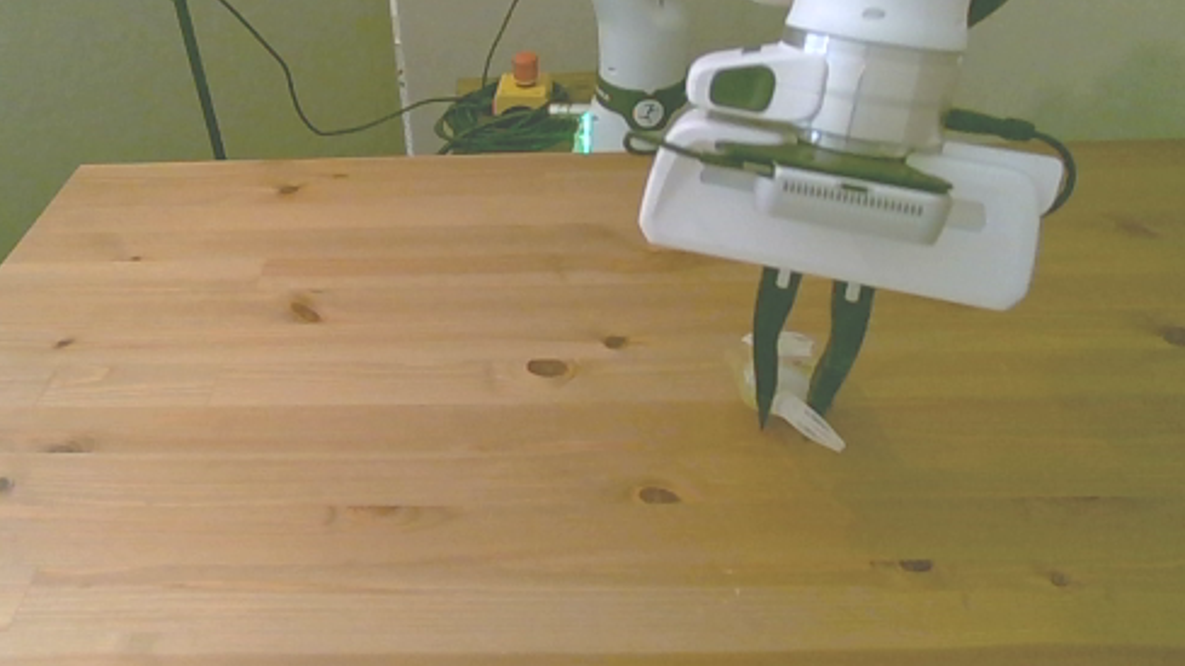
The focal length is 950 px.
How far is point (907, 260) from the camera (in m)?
0.481
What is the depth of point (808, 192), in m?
0.488
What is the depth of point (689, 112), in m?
0.488
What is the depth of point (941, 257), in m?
0.476
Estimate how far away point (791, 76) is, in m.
0.458
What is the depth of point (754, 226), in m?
0.500
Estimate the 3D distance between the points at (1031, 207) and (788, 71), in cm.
13.4
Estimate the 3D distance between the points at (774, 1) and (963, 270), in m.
0.180
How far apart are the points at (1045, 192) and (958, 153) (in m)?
0.049
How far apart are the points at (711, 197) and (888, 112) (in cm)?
9.9
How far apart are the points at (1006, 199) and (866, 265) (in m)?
0.072
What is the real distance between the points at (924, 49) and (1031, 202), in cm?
9.5
